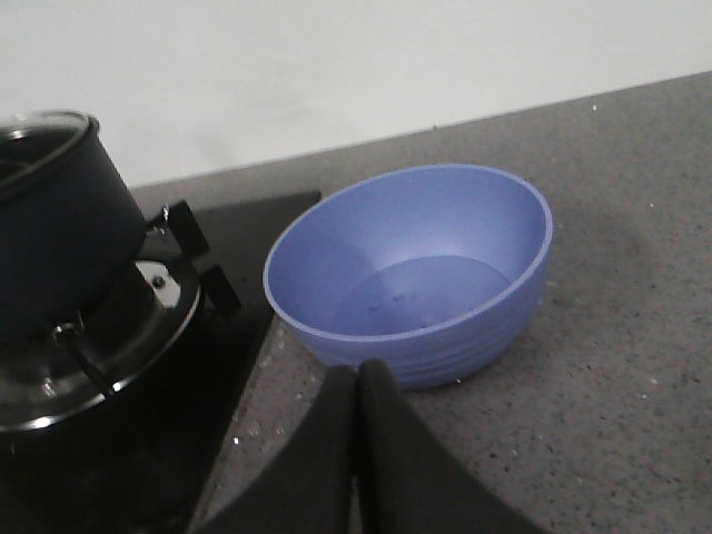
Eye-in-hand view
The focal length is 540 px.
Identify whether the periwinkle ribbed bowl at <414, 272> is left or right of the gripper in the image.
I'd say right.
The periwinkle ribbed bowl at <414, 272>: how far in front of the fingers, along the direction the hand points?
That'd be 8.9 in.
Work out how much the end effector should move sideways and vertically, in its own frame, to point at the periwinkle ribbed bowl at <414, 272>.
Move 1.5 in right and 2.5 in down.
